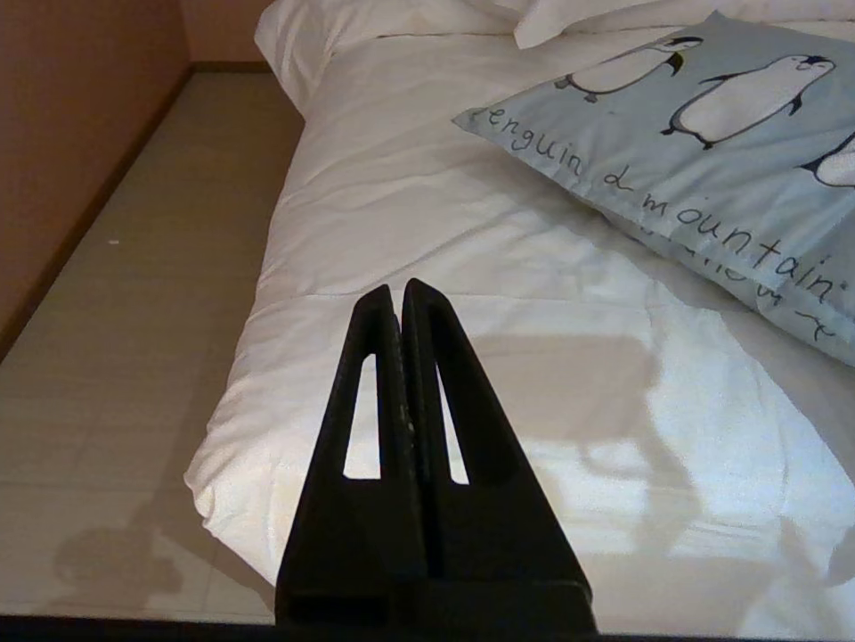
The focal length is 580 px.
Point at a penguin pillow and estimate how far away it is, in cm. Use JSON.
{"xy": [728, 136], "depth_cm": 46.3}
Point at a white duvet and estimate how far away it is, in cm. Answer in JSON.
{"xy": [720, 448], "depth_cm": 41.1}
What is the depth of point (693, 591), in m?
0.389
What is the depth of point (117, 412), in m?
1.179
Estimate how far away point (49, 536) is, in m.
1.001
